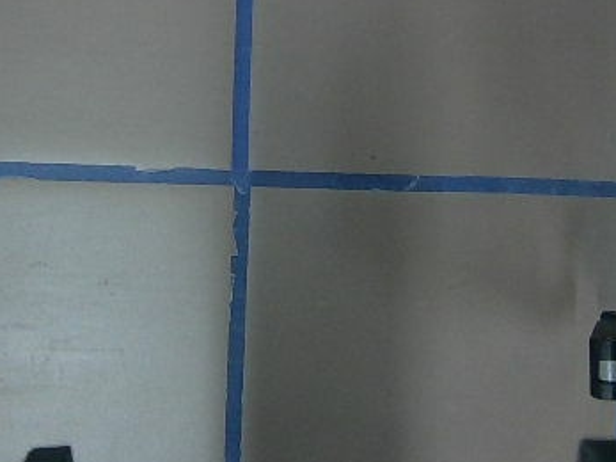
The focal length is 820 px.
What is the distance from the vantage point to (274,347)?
503mm

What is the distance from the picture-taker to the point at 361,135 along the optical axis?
0.497m

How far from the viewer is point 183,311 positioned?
49.5cm

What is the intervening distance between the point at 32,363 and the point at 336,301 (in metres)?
0.185

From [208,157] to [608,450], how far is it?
1.212 feet

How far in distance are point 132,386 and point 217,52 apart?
0.206m

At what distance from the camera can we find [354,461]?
51.4cm

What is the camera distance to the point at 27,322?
1.593 feet

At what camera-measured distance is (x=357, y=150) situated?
0.498 m

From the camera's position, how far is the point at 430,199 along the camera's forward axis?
505 millimetres

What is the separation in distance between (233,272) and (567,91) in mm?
231

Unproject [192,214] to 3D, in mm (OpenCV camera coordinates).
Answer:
(-69, -10, 490)

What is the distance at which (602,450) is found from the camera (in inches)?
5.74

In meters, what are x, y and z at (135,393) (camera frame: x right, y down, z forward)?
(-0.103, 0.097, 0.496)

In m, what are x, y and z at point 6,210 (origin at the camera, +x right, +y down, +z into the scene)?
(-0.179, -0.012, 0.478)

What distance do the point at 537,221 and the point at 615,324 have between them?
91 millimetres

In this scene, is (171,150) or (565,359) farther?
(565,359)

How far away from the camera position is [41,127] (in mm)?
476

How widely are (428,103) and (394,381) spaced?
0.555ft

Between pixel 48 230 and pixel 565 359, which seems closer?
pixel 48 230
